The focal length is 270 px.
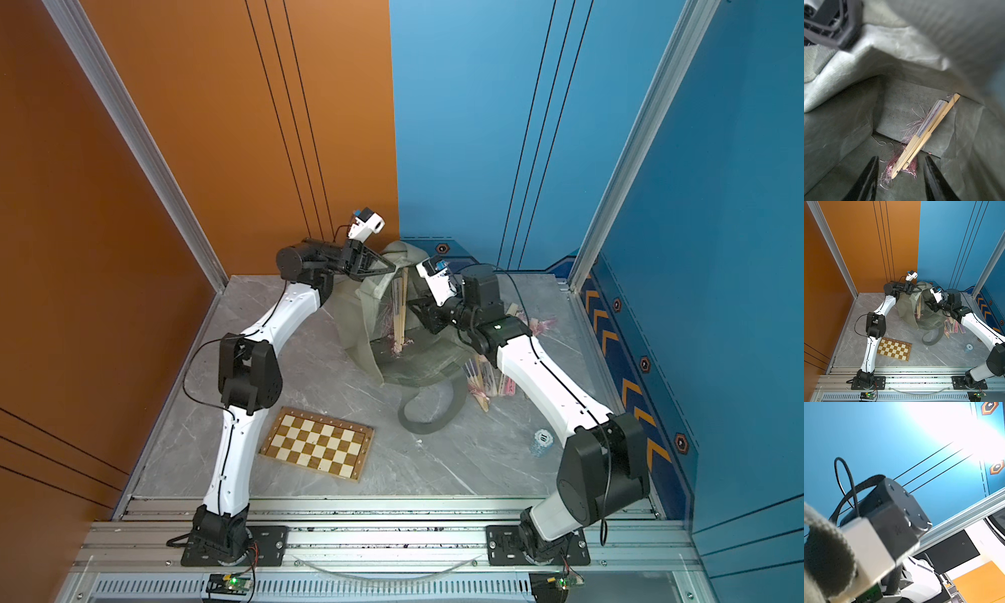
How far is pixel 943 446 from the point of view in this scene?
814 mm

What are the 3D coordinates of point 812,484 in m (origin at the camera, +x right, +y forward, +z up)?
(-0.247, 0.707, 0.048)

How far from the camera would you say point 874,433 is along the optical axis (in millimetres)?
707

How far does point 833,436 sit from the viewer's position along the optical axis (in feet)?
2.176

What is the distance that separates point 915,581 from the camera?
45.9cm

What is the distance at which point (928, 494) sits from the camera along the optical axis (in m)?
0.886

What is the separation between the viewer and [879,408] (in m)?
0.679

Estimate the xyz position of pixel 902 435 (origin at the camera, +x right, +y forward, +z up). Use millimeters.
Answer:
(-16, 742, 157)

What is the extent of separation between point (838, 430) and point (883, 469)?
0.171m

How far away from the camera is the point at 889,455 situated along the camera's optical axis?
2.493ft

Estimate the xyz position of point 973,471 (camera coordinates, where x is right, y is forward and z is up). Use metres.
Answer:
(0.178, 0.902, 0.077)

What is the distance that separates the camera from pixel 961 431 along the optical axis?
2.652 ft

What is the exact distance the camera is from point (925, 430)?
0.763 meters
